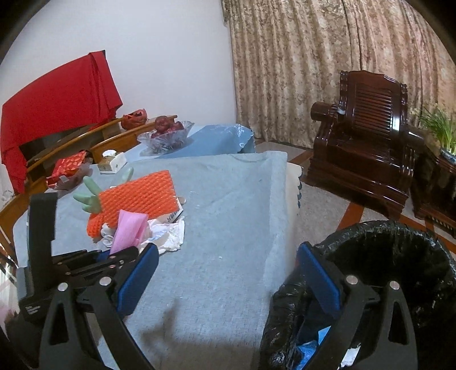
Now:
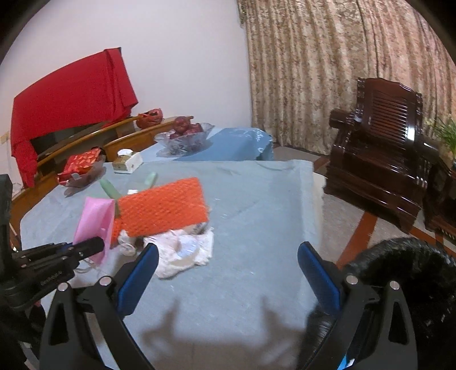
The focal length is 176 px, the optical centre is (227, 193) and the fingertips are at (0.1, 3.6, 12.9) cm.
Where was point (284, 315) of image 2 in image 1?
[250, 297]
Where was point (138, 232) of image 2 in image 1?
[116, 223]
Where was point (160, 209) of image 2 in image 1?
[135, 201]
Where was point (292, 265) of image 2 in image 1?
[259, 250]
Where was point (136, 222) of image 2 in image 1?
[114, 214]
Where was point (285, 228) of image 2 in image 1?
[255, 215]
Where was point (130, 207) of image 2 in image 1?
[109, 200]
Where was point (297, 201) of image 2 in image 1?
[267, 190]
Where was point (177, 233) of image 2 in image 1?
[150, 222]
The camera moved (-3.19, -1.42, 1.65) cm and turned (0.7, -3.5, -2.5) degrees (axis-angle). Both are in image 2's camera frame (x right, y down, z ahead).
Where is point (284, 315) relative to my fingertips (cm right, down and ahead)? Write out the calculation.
In image 1: (250, 297)
Lens distortion: too large to triangulate
Depth ≈ 15.1 cm
Right of the camera ≈ 6.2 cm
Down from the camera ≈ 13.3 cm
From the fingertips = (right, down, depth) - fingertips = (6.2, 13.3, 15.1) - (0.1, 3.6, 12.9) = (6.1, 9.7, 2.2) cm
Between the fingers? no
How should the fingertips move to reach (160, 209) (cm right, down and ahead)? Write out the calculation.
In image 1: (135, 201)
Lens distortion: too large to triangulate
Depth ≈ 23.6 cm
Right of the camera ≈ -9.6 cm
Down from the camera ≈ 2.2 cm
From the fingertips = (right, down, depth) - fingertips = (-9.6, 2.2, 23.6) - (0.1, 3.6, 12.9) = (-9.7, -1.4, 10.7) cm
Between the fingers? no
